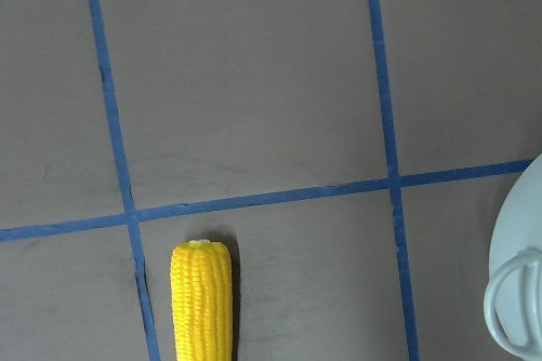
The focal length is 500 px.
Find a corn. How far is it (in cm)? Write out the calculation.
Location: (200, 263)
Endpoints: (176, 342), (232, 339)
Apparent span = √((232 − 176)² + (342 − 339)²) = 56 px
Real span ≈ 4.8 cm
Distance = focal length × real span / apparent span = 500 × 4.8 / 56 = 42.9 cm
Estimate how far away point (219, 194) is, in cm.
45.3
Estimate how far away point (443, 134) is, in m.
0.441
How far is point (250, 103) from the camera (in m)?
0.443
